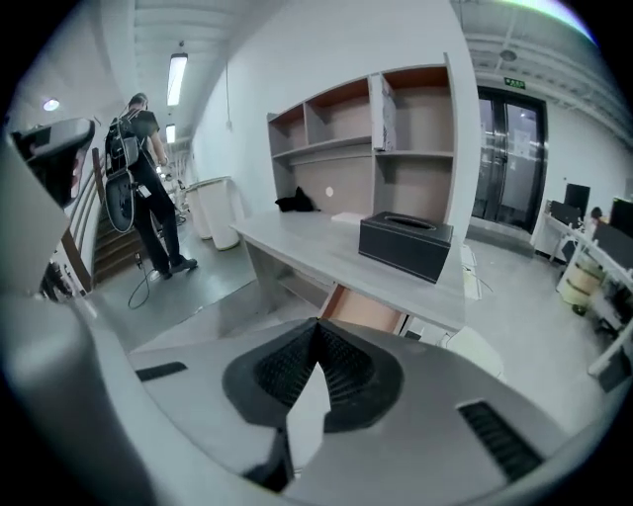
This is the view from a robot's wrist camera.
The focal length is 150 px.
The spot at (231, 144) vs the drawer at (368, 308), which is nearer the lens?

the drawer at (368, 308)

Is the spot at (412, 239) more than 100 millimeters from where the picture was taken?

yes

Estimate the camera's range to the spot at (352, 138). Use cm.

47.3 centimeters

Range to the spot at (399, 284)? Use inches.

11.0 inches

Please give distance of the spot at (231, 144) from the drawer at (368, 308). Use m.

2.067 meters

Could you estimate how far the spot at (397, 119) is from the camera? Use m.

0.423 meters

